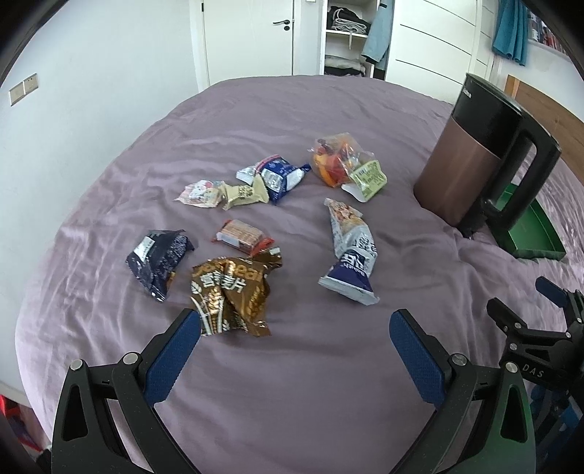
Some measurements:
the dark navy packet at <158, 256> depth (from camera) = 18.9cm
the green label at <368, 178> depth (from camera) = 28.6cm
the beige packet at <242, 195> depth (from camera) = 28.0cm
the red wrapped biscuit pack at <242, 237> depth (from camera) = 24.2cm
